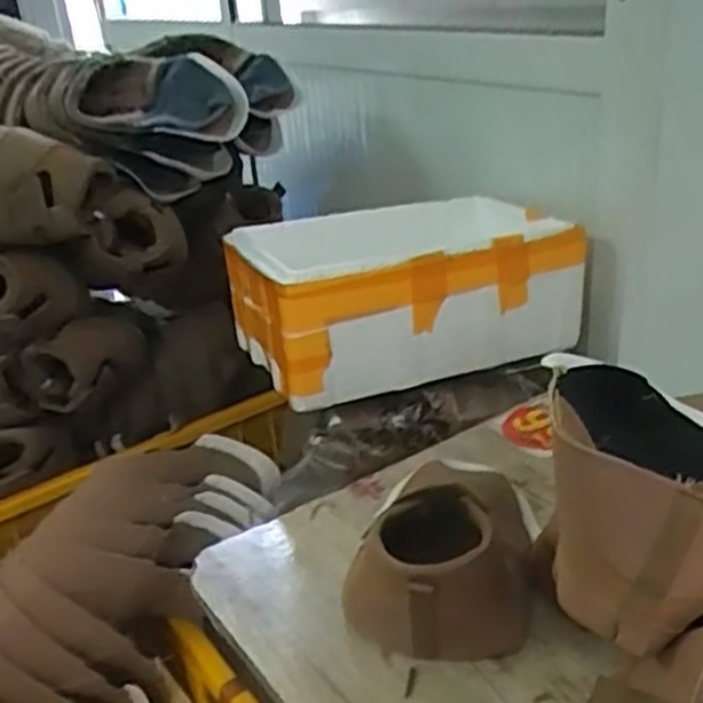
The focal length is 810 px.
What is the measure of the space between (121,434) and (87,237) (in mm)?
375

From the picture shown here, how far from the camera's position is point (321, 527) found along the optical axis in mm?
829

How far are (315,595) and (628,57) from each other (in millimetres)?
728

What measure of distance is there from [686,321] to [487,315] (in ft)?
0.83

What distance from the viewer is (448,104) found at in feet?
4.41

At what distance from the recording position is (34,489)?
48.81 inches

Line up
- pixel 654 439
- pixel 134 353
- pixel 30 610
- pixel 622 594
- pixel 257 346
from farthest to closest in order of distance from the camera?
pixel 134 353
pixel 257 346
pixel 30 610
pixel 654 439
pixel 622 594

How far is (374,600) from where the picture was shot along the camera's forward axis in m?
0.62

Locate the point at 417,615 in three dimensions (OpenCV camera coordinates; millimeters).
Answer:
(49, 197, 590)

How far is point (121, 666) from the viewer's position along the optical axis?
0.85m

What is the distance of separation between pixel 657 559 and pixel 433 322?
545 mm

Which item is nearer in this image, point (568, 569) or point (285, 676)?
point (568, 569)

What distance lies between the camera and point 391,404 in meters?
1.03

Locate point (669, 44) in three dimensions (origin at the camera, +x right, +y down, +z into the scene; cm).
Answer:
(35.9, -34.7, 90.2)

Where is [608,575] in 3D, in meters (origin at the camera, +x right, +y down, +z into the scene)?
(0.160, 0.140, 0.485)

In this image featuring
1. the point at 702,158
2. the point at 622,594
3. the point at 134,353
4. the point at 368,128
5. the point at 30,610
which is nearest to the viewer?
the point at 622,594

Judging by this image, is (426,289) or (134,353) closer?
(426,289)

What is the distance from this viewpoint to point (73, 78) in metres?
1.26

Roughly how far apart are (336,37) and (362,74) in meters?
0.09

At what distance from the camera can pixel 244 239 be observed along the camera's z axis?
1179mm

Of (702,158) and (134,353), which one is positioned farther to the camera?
(134,353)

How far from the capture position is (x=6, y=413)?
1234 mm

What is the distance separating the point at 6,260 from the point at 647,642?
0.99 m
